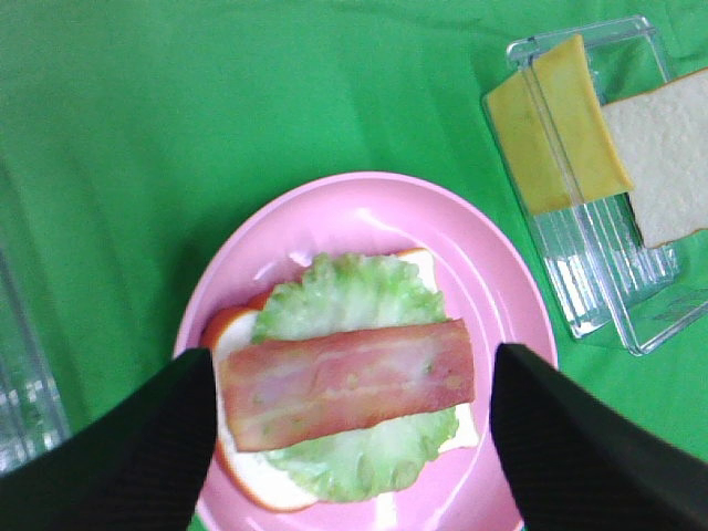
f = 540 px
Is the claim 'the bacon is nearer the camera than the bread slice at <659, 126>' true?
Yes.
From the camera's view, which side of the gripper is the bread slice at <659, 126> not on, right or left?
Left.
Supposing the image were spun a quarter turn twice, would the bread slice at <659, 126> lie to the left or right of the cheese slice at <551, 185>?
Left.
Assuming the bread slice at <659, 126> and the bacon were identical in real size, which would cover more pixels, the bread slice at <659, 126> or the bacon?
The bacon.
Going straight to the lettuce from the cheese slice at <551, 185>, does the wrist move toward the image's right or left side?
Left.
